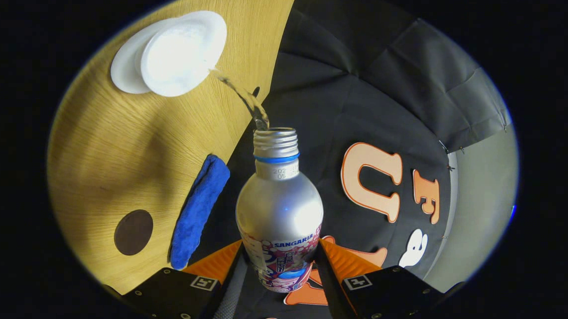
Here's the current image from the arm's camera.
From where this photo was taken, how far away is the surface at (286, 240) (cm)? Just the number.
7.9
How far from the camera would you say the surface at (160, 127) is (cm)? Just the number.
13.2
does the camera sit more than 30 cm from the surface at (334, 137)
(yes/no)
Yes
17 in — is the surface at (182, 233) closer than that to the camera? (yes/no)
Yes
